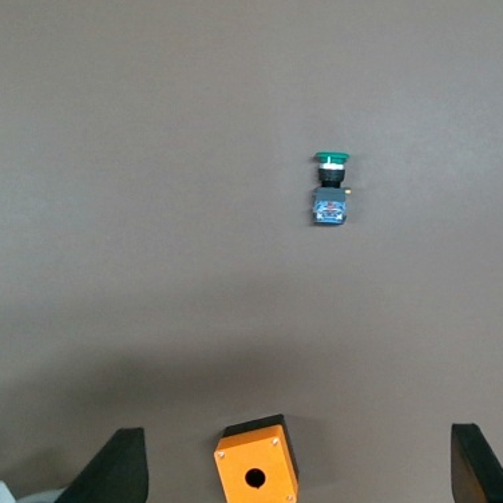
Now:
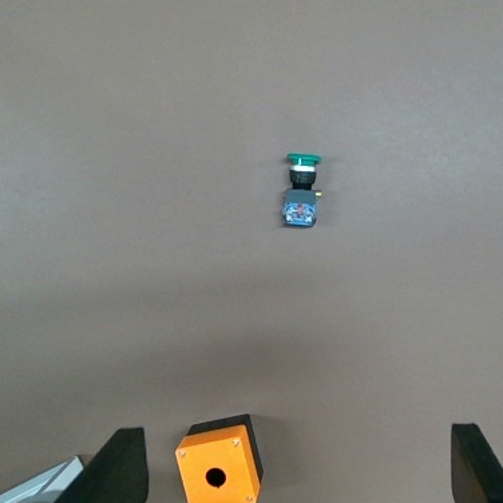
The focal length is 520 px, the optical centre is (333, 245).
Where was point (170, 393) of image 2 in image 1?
[204, 396]
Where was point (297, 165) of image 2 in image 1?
[326, 163]
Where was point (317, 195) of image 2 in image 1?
[347, 193]
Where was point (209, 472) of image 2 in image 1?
[248, 473]
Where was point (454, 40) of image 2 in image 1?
[476, 36]
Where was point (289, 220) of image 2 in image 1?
[320, 218]
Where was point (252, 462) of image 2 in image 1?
[289, 461]
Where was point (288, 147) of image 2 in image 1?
[315, 146]
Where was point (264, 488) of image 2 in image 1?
[302, 488]
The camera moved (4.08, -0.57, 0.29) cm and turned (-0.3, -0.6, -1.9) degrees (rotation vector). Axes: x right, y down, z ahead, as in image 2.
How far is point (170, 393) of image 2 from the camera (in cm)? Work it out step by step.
Match in image 1: (204, 396)
Lens distortion: small
With the camera's turn undone = (204, 396) rotated by (0.3, 0.6, 1.9) degrees = (205, 388)
Parallax in x = 205 − 170 = 35 px
Pixels from centre = 205 − 333 = -128 px
Depth = (focal length × move right − pixels from centre × move ahead) / parallax = (520 × 4.08 − (-128) × 0.29) / 35 = (2121.6 − (-37.12)) / 35 = 2158.72 / 35 = 61.7 cm
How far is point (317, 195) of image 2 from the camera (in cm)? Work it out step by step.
Match in image 1: (347, 193)
Lens distortion: small
With the camera's turn undone = (347, 193) rotated by (0.3, 0.6, 1.9) degrees = (354, 191)
Parallax in x = 354 − 317 = 37 px
Pixels from centre = 354 − 333 = 21 px
Depth = (focal length × move right − pixels from centre × move ahead) / parallax = (520 × 4.08 − 21 × 0.29) / 37 = (2121.6 − 6.09) / 37 = 2115.51 / 37 = 57.2 cm
